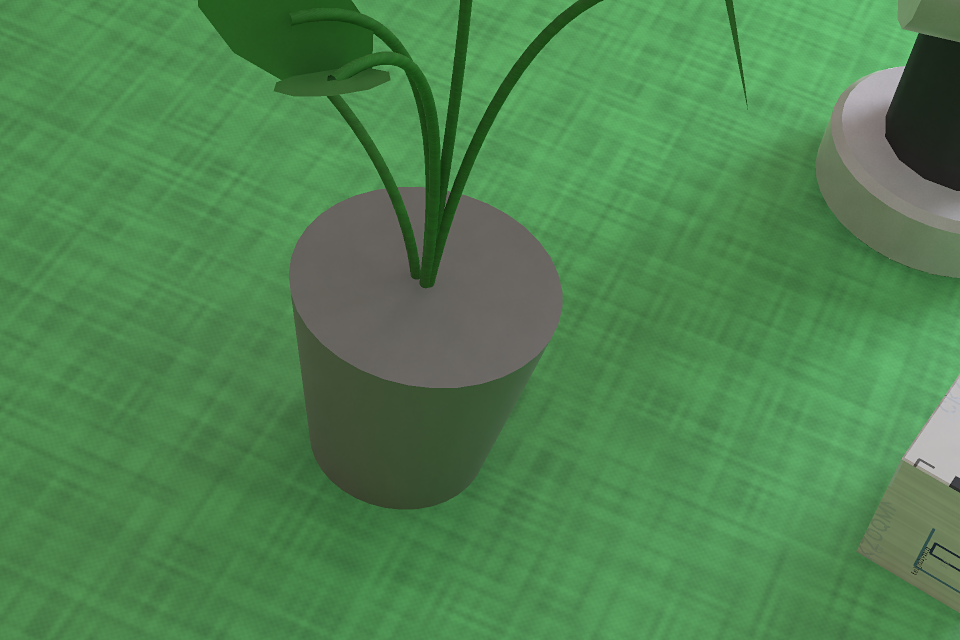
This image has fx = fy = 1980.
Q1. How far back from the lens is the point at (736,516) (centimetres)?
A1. 80 centimeters

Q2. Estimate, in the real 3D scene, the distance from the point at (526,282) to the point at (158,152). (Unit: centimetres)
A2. 23 centimeters

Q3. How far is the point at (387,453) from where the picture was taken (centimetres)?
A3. 74 centimeters

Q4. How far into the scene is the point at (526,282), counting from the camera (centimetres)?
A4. 74 centimeters

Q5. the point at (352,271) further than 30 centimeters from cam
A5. yes

